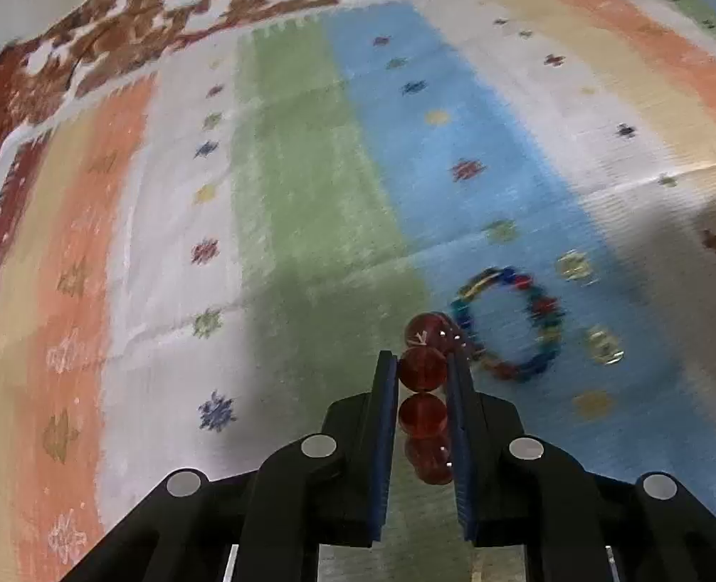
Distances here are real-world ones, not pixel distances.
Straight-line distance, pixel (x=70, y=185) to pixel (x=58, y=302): 16.1 cm.
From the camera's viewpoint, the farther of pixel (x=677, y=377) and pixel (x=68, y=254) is pixel (x=68, y=254).
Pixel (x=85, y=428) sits 23.7 cm from the camera.
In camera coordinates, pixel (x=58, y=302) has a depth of 30.3 cm.
